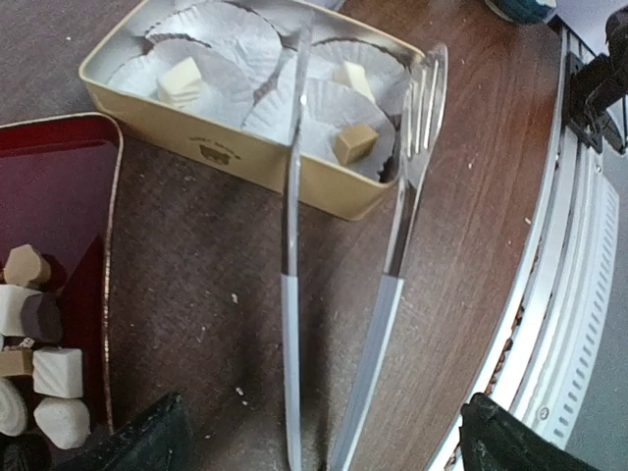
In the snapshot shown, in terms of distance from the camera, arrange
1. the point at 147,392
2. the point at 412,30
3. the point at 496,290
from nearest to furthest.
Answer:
the point at 147,392 < the point at 496,290 < the point at 412,30

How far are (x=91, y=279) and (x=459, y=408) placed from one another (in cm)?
23.6

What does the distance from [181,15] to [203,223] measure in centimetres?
16.9

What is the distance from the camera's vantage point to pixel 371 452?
16.6 cm

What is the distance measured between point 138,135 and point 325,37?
14.3 cm

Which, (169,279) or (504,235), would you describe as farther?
(504,235)

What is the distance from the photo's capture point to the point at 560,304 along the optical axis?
0.222m

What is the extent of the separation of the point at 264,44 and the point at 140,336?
0.680 feet

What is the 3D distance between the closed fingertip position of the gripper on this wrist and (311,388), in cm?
8.0

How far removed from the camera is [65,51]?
0.604 ft

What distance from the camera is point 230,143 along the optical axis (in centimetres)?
15.5

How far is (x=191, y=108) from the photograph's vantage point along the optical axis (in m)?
0.189

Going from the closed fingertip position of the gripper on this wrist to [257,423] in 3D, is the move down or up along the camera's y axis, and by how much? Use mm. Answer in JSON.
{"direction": "down", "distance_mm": 43}

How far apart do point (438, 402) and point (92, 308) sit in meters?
0.211

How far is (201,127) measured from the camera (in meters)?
0.148

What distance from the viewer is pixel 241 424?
15.6cm

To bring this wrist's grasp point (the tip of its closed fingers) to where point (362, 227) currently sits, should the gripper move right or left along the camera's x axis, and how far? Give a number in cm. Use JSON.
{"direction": "right", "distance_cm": 2.3}

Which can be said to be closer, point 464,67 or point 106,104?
point 106,104

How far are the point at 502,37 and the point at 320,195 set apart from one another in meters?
0.346

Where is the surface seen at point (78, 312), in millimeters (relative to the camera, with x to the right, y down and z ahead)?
(-136, 37, 147)

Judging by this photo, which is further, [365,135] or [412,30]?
[412,30]

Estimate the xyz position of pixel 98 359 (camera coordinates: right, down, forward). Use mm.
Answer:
(-121, 62, 144)

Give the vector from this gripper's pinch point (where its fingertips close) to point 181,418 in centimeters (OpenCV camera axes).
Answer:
(-4.6, 0.1, -0.5)

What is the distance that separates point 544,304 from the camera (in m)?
0.219

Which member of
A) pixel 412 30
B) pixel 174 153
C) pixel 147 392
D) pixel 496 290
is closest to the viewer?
pixel 147 392

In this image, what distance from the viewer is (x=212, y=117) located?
0.626 ft

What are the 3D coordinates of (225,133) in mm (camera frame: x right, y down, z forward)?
(-47, -53, 148)
